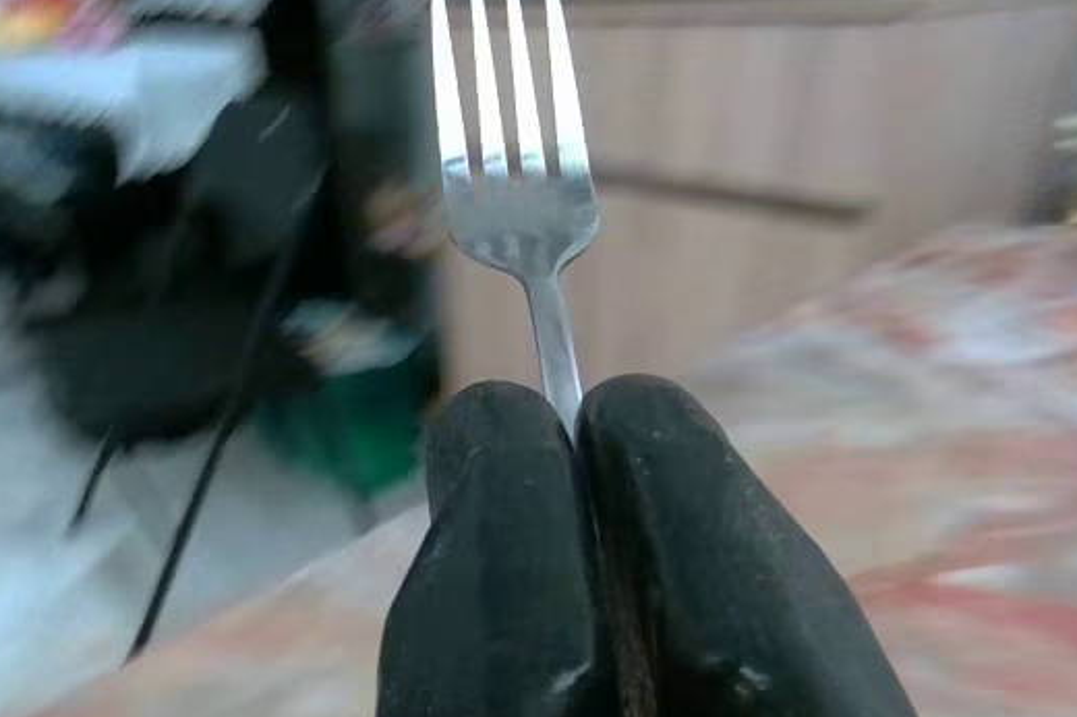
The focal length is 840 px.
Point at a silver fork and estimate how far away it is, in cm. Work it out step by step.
Pixel: (522, 220)
Opposite edges: (449, 217), (594, 193)
Apparent size = √((594 - 449)² + (217 - 193)²) = 147 px
Actual size ≈ 2.1 cm
Distance from the camera = focal length · actual size / apparent size = 840 · 2.1 / 147 = 12.0 cm
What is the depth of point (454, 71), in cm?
13.3
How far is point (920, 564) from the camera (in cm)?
28.1
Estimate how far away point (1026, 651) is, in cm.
24.4
